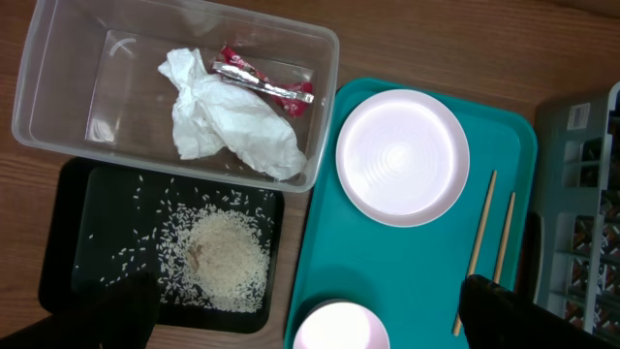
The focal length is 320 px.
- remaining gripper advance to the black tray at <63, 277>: 22.2 centimeters.
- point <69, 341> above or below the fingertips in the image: Below.
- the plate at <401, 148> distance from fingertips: 37.8 centimeters.
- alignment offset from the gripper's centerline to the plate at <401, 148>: Right by 12.6 centimeters and down by 9.0 centimeters.
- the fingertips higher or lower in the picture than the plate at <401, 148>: Lower.
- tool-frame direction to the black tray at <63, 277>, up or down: Down.
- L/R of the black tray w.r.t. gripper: Left.
